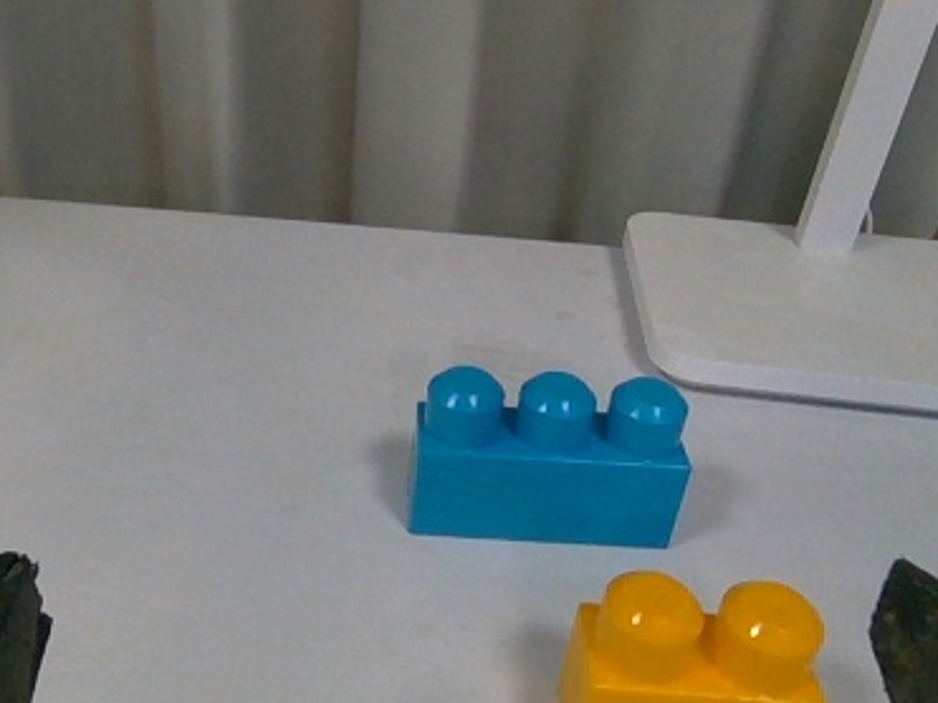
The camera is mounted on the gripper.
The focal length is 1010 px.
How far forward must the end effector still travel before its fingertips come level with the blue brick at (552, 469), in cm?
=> 21.4cm
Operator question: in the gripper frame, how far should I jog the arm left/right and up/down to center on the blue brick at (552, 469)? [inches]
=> 2.3in right and 5.0in down
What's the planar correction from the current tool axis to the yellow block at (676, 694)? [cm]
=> 7.6cm right and 13.3cm down
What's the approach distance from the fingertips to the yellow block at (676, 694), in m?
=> 0.114m
